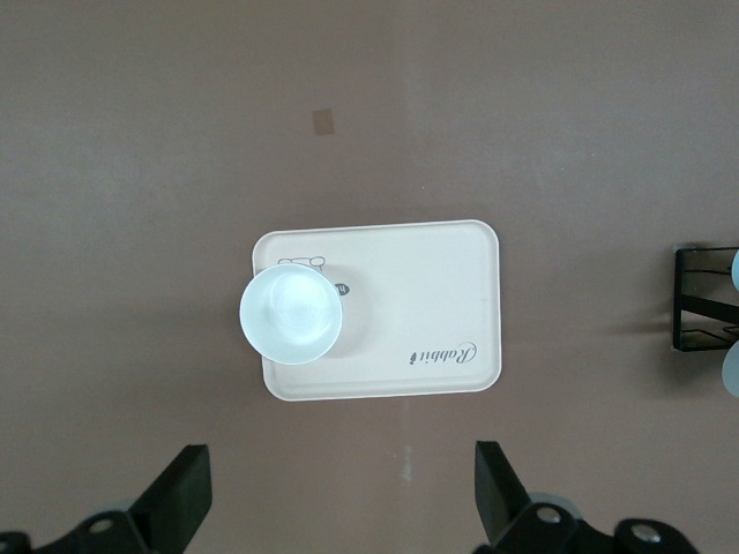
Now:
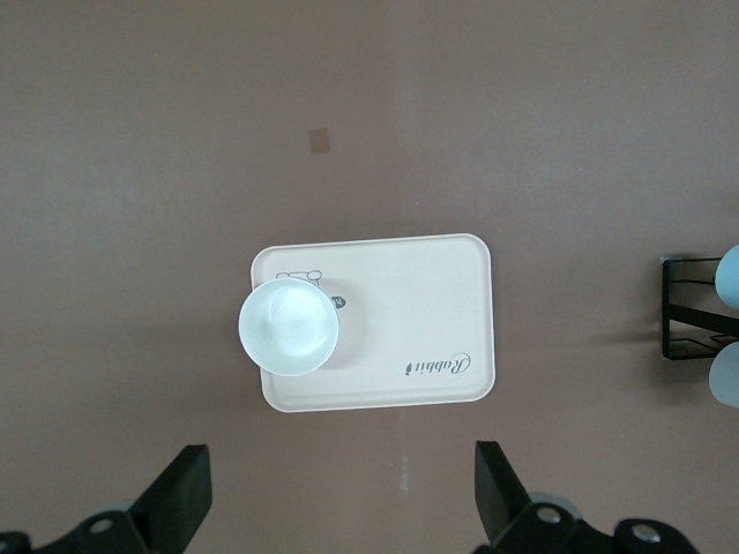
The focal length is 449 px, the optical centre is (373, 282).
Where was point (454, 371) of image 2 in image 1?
[459, 360]
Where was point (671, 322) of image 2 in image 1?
[683, 313]
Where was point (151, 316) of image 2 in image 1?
[150, 302]
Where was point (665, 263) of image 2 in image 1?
[678, 252]
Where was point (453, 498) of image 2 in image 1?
[456, 488]
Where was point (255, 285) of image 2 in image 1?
[257, 271]
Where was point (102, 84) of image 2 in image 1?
[97, 61]
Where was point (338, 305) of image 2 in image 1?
[342, 292]
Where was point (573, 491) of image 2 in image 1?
[578, 482]
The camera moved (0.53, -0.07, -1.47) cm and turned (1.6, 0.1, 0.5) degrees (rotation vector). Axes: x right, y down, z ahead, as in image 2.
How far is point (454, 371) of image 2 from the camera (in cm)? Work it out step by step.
Match in image 1: (459, 360)
Lens distortion: small
Without the rotation = (459, 360) rotated by (-1.6, -0.1, -0.5) degrees = (459, 372)
Shift in x = 459 - 454 = 5 px, too small to triangulate
Estimated depth: about 59.1 cm
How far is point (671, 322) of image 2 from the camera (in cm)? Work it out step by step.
Match in image 1: (683, 313)
Lens distortion: small
Without the rotation = (683, 313) rotated by (-1.6, -0.1, -0.5) degrees = (683, 323)
Shift in x = 683 - 671 = 12 px
Pixels from centre = 683 - 373 = 310 px
Depth = (focal length * move right - pixels from centre * move ahead) / shift = (449 * 0.53 - 310 * (-1.47)) / 12 = (237.97 - (-455.7)) / 12 = 693.67 / 12 = 57.8 cm
